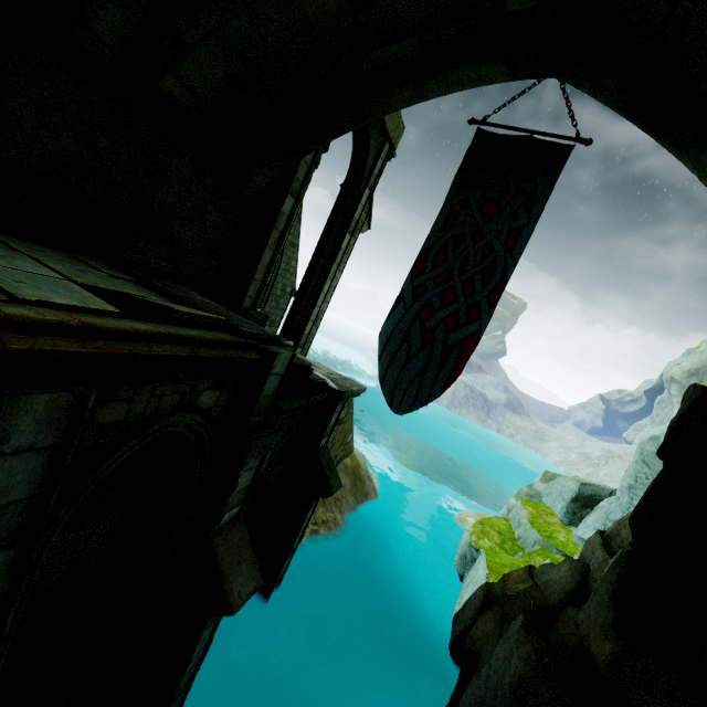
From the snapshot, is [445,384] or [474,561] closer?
[445,384]

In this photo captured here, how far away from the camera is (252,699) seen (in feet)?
22.2

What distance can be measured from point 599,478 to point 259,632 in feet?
143

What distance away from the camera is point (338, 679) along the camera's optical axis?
784cm

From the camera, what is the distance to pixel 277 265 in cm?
1543

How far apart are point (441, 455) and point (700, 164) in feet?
131

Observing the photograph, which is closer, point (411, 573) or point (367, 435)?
point (411, 573)

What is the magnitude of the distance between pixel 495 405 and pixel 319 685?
51690 millimetres

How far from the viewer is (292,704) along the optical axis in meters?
6.98

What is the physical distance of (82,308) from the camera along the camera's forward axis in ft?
9.04

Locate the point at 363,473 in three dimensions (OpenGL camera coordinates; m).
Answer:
(0.45, -5.18, -15.29)

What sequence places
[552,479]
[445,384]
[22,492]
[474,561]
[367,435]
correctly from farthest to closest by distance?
1. [367,435]
2. [552,479]
3. [474,561]
4. [445,384]
5. [22,492]

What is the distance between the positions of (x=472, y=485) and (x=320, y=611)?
32067mm

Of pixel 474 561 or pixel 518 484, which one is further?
pixel 518 484

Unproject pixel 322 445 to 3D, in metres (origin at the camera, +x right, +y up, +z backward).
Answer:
(-0.74, -2.18, -8.35)

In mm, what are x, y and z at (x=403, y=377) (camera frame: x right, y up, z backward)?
(861, -407, -6055)

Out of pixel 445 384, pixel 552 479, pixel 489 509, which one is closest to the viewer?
pixel 445 384

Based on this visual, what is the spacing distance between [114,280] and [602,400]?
8284 centimetres

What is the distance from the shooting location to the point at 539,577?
7527mm

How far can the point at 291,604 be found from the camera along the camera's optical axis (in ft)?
29.3

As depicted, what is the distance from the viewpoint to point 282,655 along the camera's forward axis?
7.72 metres

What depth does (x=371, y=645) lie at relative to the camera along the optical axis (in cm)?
906

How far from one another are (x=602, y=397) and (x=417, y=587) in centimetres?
7359
